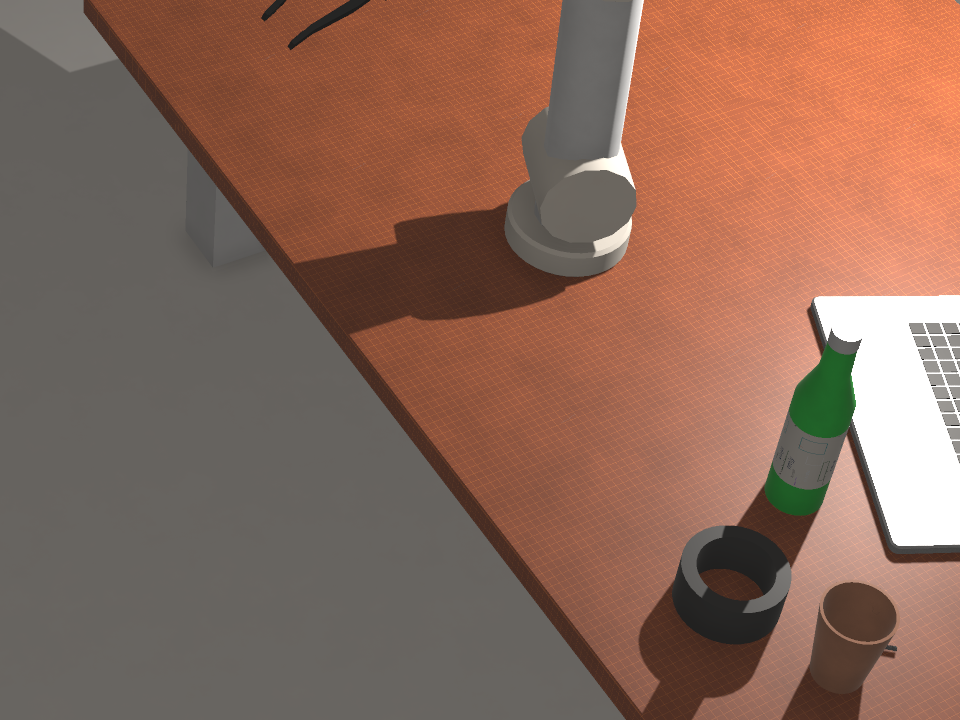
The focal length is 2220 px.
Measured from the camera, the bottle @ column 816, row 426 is 6.9ft away.
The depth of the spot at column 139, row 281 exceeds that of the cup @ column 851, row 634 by 4.9ft.
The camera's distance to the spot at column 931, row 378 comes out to 7.7ft.
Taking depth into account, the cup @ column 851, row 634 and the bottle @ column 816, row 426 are 0.7ft apart.
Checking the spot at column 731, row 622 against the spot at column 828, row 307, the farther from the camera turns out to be the spot at column 828, row 307.
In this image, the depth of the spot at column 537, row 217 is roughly 7.9ft.
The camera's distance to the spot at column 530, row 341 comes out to 7.6ft.
